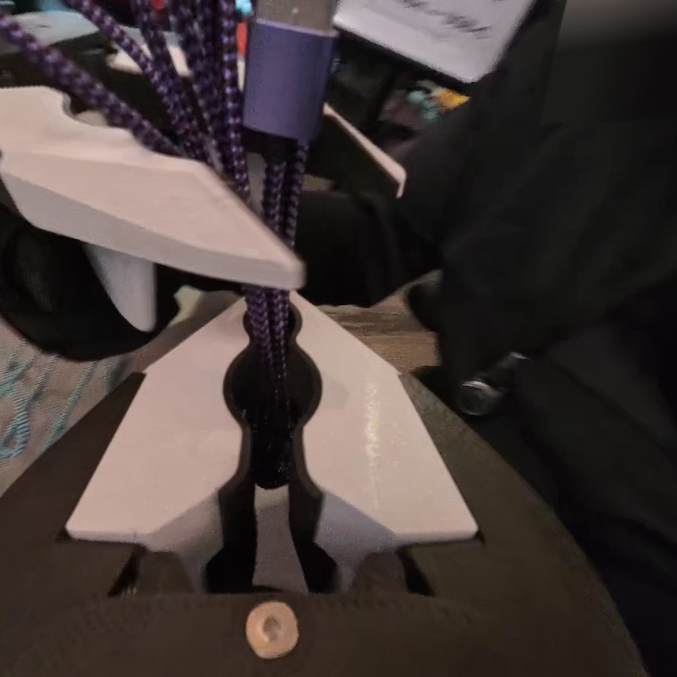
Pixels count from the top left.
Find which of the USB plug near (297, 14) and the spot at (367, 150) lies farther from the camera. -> The spot at (367, 150)
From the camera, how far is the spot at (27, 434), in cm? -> 23.6 cm
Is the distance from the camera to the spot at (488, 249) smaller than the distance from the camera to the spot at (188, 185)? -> Nope
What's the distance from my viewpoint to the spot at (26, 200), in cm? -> 7.8 cm
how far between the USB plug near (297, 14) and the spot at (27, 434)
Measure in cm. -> 27.7 cm
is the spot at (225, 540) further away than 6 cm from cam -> Yep
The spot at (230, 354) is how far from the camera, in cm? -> 9.8 cm
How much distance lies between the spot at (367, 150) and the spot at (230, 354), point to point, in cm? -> 5.6 cm
